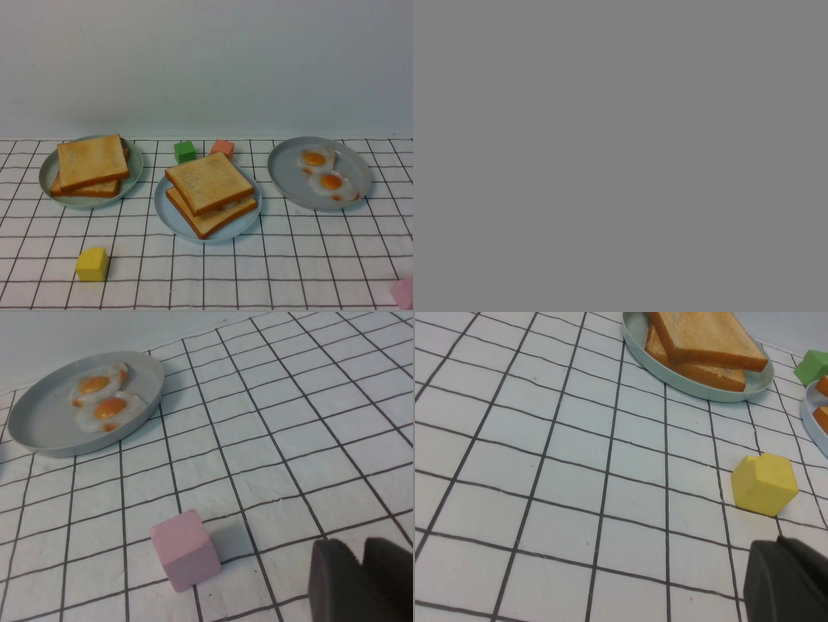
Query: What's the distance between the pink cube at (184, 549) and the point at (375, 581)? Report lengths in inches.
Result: 6.1 inches
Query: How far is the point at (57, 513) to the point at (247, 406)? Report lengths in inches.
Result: 8.2 inches
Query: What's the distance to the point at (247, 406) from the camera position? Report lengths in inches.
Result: 15.6 inches
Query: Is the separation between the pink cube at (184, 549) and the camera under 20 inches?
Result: yep
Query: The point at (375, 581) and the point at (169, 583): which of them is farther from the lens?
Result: the point at (169, 583)
